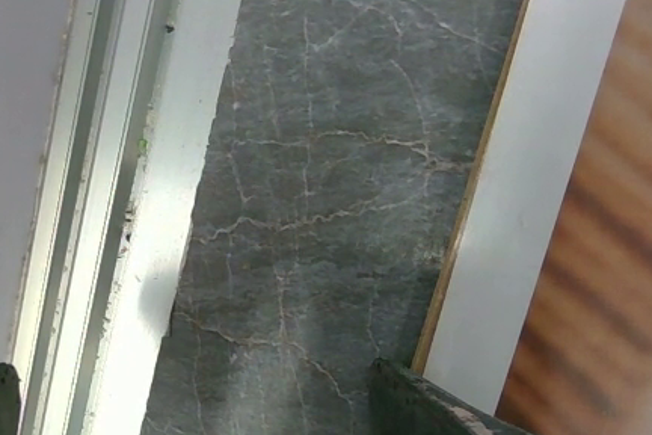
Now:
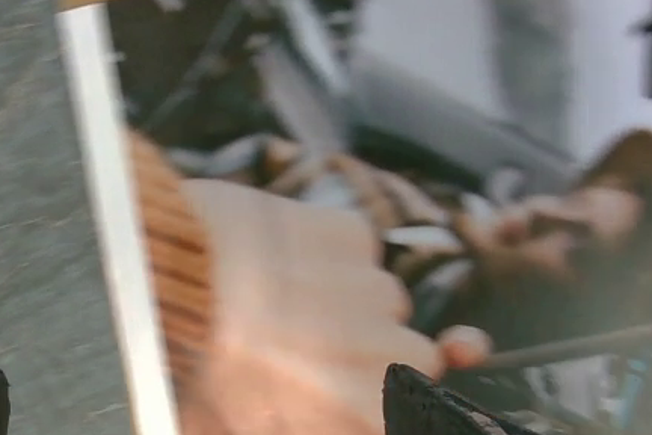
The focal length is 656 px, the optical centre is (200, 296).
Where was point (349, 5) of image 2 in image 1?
out of view
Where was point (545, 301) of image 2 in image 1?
out of view
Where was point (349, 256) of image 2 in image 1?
out of view
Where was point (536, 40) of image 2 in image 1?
out of view
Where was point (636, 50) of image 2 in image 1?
out of view
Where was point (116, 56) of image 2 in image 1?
out of view
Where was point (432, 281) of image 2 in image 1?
out of view
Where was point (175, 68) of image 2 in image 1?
out of view
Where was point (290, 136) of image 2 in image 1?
out of view
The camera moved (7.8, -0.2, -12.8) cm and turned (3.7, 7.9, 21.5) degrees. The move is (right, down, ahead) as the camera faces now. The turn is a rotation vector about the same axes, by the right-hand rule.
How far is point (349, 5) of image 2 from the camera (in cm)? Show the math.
Match in image 1: out of view, so can't triangulate
Estimated depth ≈ 23.4 cm
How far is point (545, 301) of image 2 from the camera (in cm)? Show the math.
Match in image 1: out of view, so can't triangulate
Estimated depth ≈ 23.6 cm
